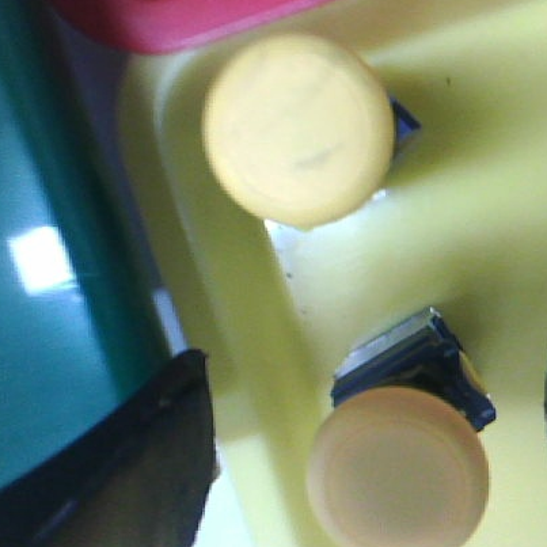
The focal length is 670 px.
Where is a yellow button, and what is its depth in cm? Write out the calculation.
Pixel: (299, 117)
Edge pixels: (299, 34), (299, 225)
Apparent size = 225 - 34 = 191 px
Physical size: about 3.8 cm
Depth = focal length * physical size / apparent size = 670 * 3.8 / 191 = 13.3 cm
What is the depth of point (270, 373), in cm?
19.9
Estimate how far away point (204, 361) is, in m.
0.109
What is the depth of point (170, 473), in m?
0.093
